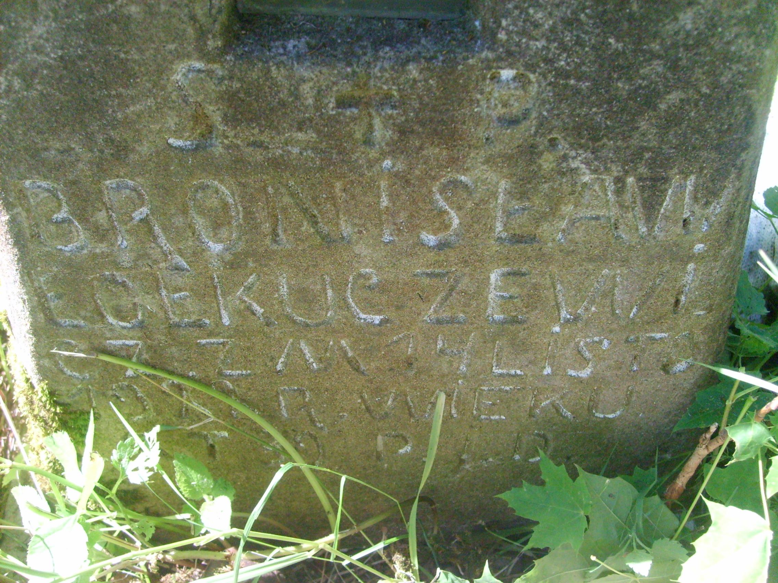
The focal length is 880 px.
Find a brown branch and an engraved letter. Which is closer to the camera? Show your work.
Brown branch: at (695, 462), depth ≈ 47.5 cm
Engraved letter: at (135, 217), depth ≈ 42.5 cm
Comparison: 42.5 < 47.5
Closer to the camera: engraved letter
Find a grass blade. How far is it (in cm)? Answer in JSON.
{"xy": [236, 406], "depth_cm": 47.3}
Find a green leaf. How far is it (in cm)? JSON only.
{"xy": [552, 507], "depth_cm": 44.8}
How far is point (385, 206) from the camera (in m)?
0.42
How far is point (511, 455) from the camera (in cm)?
51.8
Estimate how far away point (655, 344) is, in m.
0.47
